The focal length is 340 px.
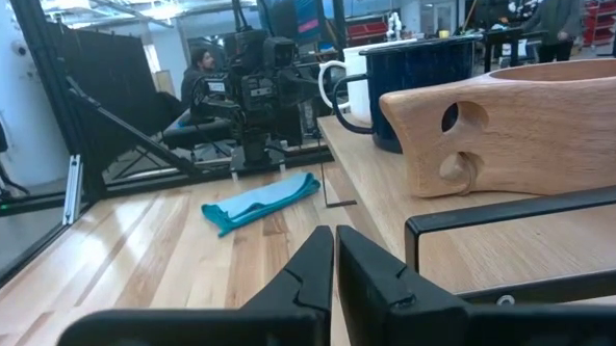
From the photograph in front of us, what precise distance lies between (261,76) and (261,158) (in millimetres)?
214

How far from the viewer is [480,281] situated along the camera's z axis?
13.8cm

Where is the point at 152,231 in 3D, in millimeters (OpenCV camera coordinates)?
(-258, 97, 550)

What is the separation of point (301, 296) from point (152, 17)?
3.929 meters

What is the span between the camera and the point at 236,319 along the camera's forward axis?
0.035 meters

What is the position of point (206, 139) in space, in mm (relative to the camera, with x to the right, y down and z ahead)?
(-324, -106, 1071)

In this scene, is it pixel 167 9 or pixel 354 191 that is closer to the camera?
pixel 354 191

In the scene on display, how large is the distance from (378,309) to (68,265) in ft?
1.844

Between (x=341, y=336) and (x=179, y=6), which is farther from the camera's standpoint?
(x=179, y=6)

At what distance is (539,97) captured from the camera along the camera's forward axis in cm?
17.4

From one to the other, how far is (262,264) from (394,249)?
28.4cm

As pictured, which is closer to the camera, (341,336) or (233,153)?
(341,336)

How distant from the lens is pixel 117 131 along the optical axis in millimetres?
710

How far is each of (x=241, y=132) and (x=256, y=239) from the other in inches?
12.28

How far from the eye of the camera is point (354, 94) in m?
0.420

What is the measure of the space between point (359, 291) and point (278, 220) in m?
0.457

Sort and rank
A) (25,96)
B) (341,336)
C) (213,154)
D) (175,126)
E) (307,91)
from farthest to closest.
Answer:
(25,96) > (175,126) > (213,154) > (307,91) > (341,336)

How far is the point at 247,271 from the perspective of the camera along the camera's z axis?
1.352 ft

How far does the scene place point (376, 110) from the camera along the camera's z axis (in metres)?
0.309

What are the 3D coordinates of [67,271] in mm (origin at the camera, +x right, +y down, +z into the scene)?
(-341, 140, 463)

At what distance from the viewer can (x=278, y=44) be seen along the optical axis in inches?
23.62

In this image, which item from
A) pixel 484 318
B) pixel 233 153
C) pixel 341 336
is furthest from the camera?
pixel 233 153

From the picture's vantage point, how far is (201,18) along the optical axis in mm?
3381
